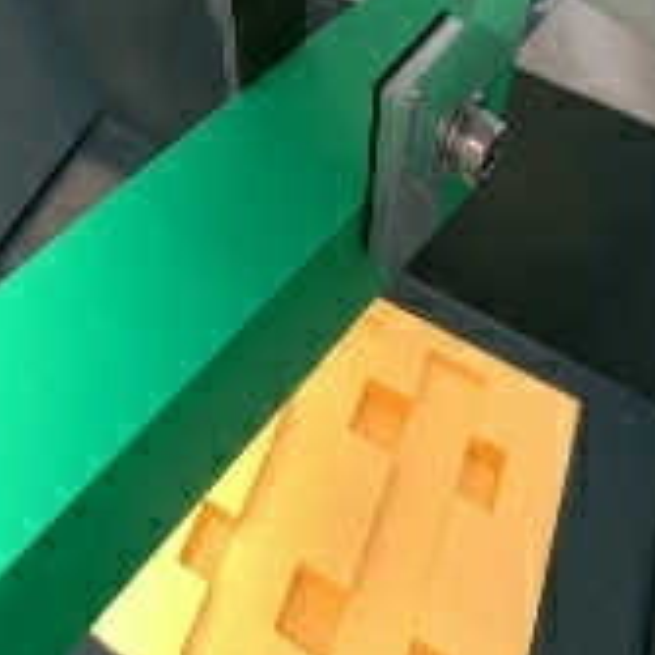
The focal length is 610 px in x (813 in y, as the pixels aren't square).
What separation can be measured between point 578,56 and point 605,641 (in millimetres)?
285

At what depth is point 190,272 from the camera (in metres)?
0.11

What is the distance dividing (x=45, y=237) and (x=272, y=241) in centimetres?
46.4

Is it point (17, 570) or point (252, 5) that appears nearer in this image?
point (17, 570)

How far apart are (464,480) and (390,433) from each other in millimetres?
53

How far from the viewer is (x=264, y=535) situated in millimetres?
372

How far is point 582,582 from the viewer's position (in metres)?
0.41

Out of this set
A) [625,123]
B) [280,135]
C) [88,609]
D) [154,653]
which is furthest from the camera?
[625,123]

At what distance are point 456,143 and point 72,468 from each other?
76mm

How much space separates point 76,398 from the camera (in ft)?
0.33

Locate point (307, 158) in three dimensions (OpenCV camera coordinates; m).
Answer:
(-0.004, -0.027, 0.128)

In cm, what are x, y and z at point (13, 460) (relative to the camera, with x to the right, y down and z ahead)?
(-4.9, 1.6, 9.4)

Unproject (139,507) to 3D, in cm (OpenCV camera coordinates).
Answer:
(-3.3, 2.4, 10.8)

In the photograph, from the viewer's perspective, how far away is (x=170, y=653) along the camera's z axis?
33.5 centimetres

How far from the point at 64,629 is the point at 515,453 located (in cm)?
32.7

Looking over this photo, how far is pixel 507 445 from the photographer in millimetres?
391

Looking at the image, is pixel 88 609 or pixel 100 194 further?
pixel 100 194

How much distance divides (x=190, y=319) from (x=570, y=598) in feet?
1.23

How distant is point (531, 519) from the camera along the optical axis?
0.37 m

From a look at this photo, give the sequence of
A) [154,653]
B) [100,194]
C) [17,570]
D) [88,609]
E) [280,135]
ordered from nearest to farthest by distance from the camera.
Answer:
[17,570], [88,609], [280,135], [154,653], [100,194]

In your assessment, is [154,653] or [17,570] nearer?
[17,570]

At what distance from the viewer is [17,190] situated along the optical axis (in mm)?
517

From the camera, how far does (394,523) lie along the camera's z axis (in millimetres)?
378
